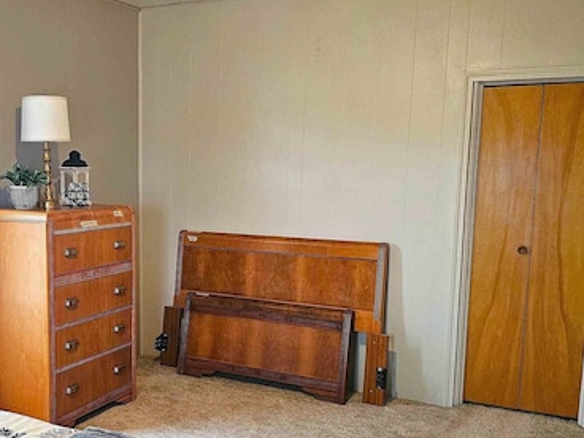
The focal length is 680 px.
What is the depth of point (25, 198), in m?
3.549
